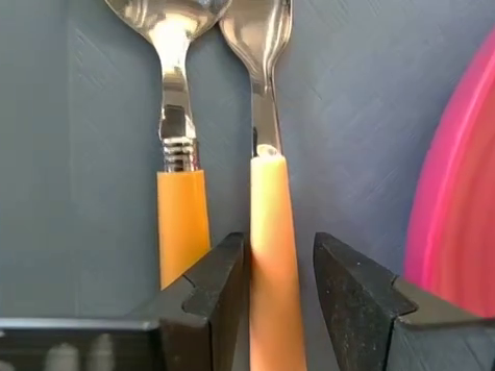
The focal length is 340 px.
Question: how much do we translate the arm in the plane at right angles to the fingers to target the spoon at (171,21)
Answer in a sentence.
Answer: You'd go 3 cm left and 7 cm up.

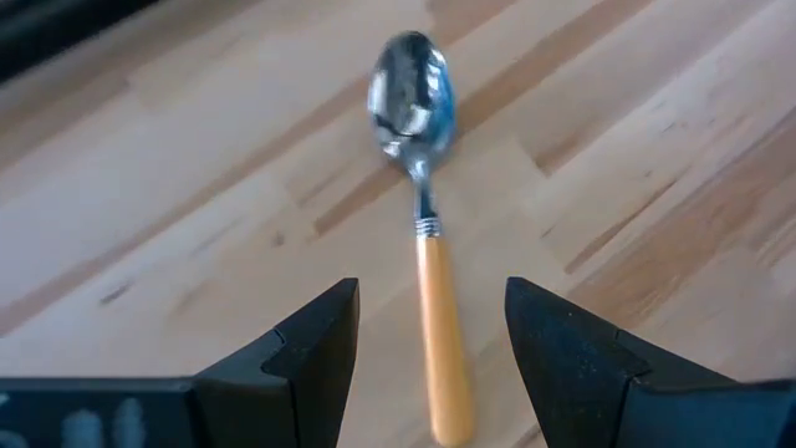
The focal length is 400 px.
Question: how much do we translate the arm in the plane at right angles to the fingers to target the spoon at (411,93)
Answer in a sentence.
Answer: You'd go 1 cm left and 5 cm up.

